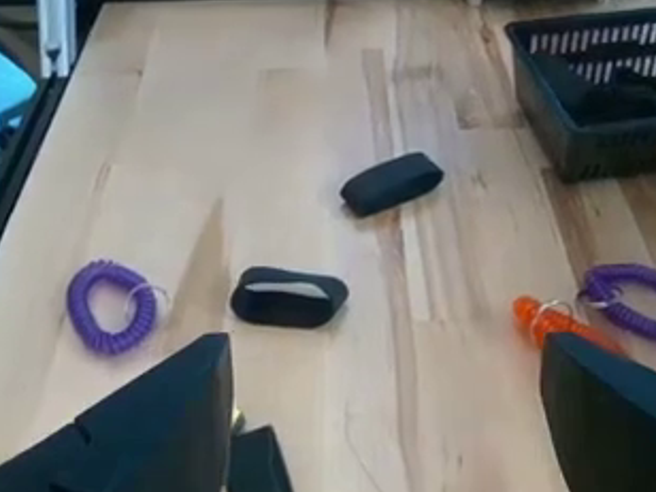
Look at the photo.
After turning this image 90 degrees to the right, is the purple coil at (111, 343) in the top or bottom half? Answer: top
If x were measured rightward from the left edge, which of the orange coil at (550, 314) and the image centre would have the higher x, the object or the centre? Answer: the object
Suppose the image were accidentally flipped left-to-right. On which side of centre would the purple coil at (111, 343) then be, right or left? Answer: right
